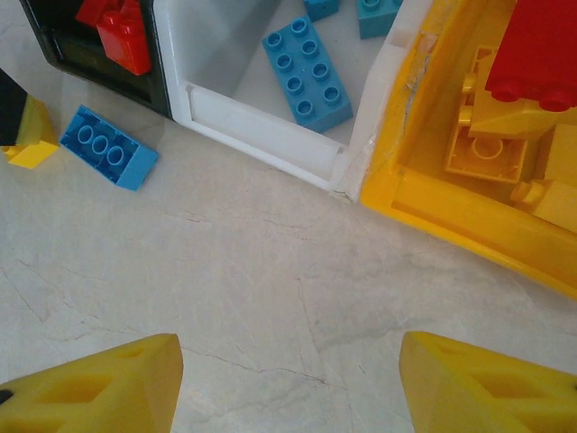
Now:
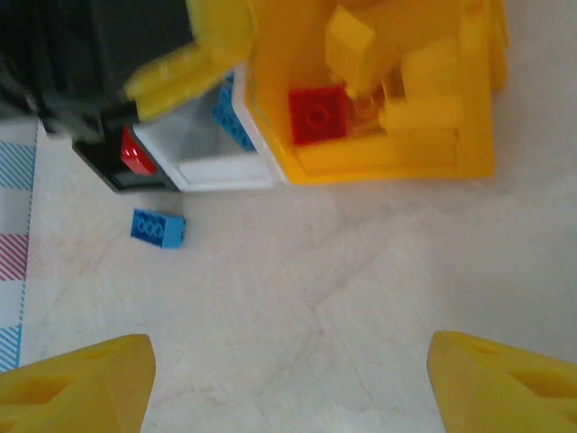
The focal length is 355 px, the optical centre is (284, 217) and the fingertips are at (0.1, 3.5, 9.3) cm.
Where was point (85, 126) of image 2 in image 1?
out of view
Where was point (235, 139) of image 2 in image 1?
[288, 94]
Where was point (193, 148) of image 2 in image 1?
[214, 68]
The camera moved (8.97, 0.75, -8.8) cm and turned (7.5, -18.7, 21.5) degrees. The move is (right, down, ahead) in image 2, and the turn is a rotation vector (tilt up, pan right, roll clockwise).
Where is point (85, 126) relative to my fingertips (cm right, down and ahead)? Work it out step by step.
Match in image 1: out of view, so can't triangulate
Depth by eye: about 15.7 cm
Right of the camera = (x - centre x) * depth / focal length = (85 - 284) * 15.7 / 355 = -8.8 cm
Down from the camera = (y - centre y) * depth / focal length = (126 - 217) * 15.7 / 355 = -4.0 cm
Offset = (right, down, depth) - fingertips = (-8.8, -4.0, 15.7) - (0.1, 3.5, 9.3) = (-8.9, -7.5, 6.4) cm
Would closing now pinch that exact spot? no
